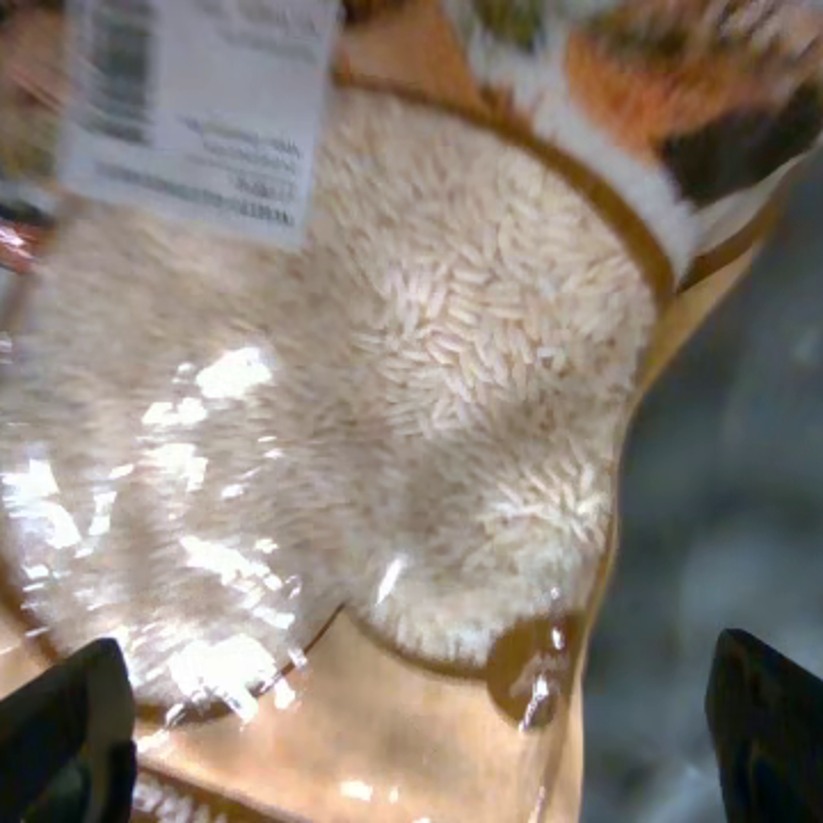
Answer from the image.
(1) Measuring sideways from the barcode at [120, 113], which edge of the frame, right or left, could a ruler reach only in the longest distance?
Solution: Right
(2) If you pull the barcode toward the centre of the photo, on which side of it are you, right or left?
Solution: Right
